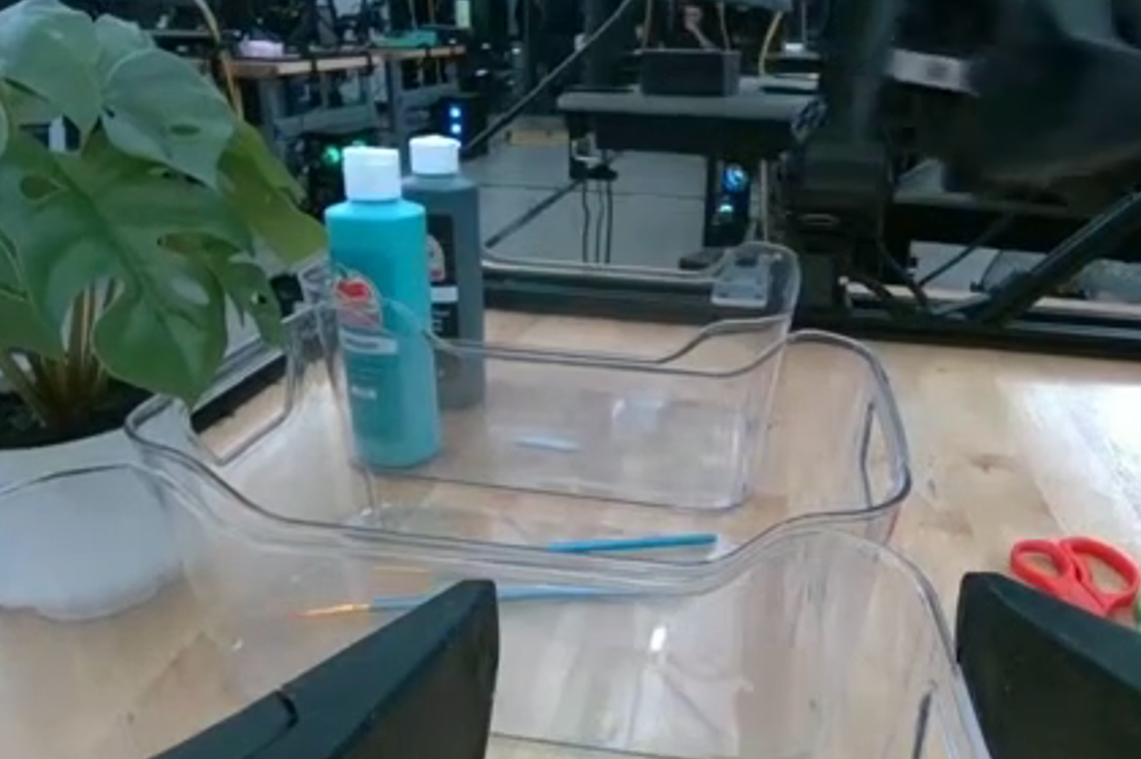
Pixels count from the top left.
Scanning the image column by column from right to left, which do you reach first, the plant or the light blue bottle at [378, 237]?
the light blue bottle
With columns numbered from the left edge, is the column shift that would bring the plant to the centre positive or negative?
positive
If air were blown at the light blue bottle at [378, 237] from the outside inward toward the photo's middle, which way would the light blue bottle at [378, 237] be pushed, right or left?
right
